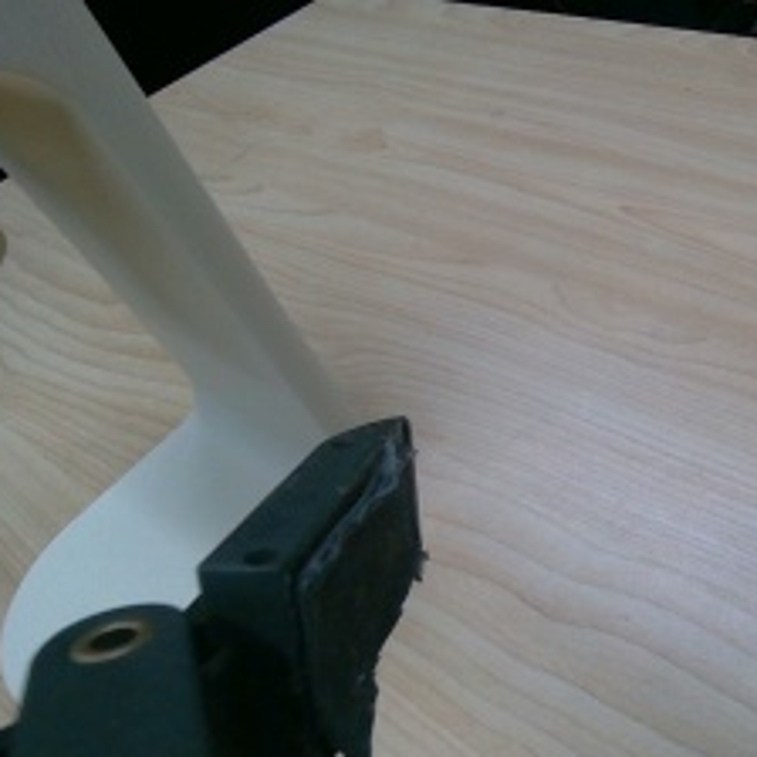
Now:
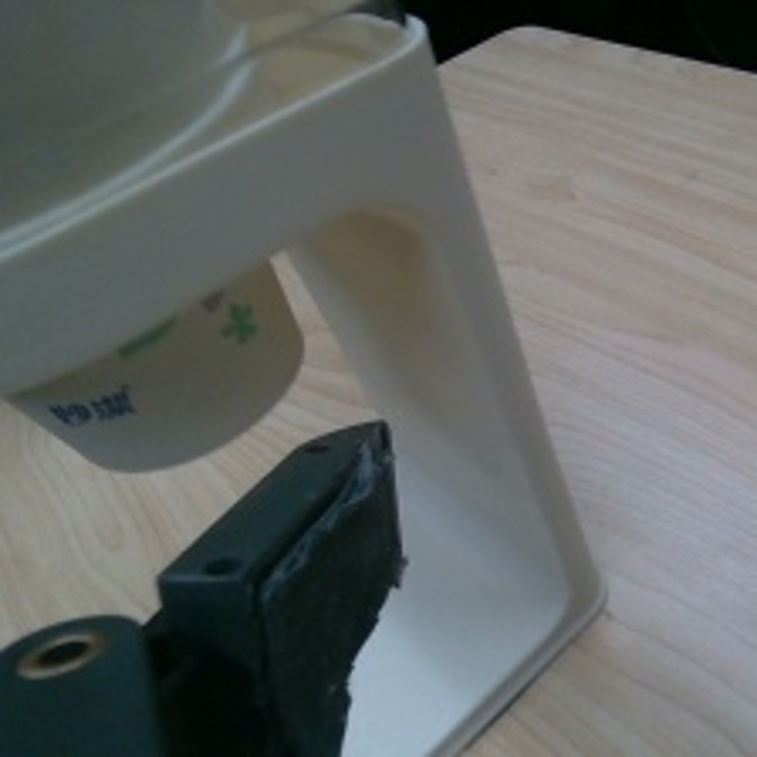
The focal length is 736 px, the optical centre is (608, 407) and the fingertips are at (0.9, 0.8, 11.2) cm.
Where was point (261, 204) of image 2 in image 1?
out of view
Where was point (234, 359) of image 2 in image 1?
out of view
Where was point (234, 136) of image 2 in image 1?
out of view
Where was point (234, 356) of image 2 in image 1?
out of view
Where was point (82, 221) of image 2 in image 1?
out of view
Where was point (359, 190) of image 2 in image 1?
out of view
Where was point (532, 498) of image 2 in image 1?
[287, 387]
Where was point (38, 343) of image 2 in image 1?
out of view
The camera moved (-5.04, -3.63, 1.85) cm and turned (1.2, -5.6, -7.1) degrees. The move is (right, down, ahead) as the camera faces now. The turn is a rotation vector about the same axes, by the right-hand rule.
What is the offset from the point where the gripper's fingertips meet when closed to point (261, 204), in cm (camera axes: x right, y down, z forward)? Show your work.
Same point in image 1: out of view, so can't triangulate
Depth by eye ≈ 11.3 cm
Right of the camera = (x − centre x) × depth ÷ focal length = (261 − 608) × 11.3 ÷ 736 = -5.3 cm
Down from the camera = (y − centre y) × depth ÷ focal length = (204 − 407) × 11.3 ÷ 736 = -3.1 cm
From the fingertips = (right, down, depth) − fingertips = (-5.3, -3.1, 11.3) − (0.9, 0.8, 11.2) = (-6.2, -3.9, 0.1) cm
Between the fingers? no
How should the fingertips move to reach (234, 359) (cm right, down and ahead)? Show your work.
Same point in image 1: out of view, so can't triangulate
Depth by eye ≈ 14.5 cm
Right of the camera = (x − centre x) × depth ÷ focal length = (234 − 608) × 14.5 ÷ 736 = -7.4 cm
Down from the camera = (y − centre y) × depth ÷ focal length = (359 − 407) × 14.5 ÷ 736 = -0.9 cm
From the fingertips = (right, down, depth) − fingertips = (-7.4, -0.9, 14.5) − (0.9, 0.8, 11.2) = (-8.3, -1.7, 3.3) cm
Between the fingers? no
